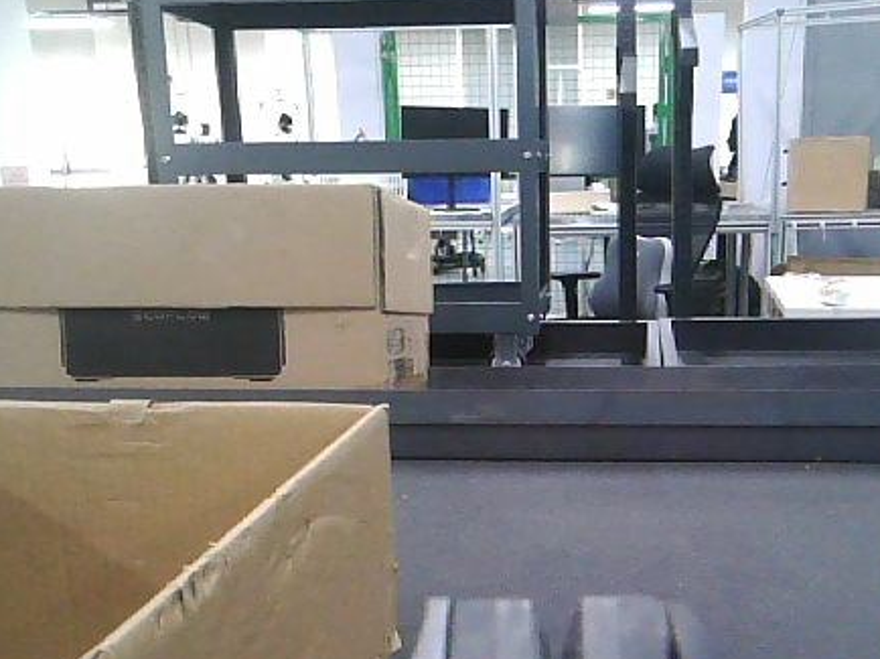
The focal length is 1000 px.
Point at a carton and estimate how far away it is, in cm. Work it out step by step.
Pixel: (165, 284)
Opposite edges: (191, 187), (191, 386)
Apparent size = 386 - 187 = 199 px
Real size: about 22.3 cm
Depth = focal length * real size / apparent size = 1000 * 22.3 / 199 = 112.1 cm
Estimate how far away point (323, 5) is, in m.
1.803
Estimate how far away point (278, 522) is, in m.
0.389
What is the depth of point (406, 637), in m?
0.682
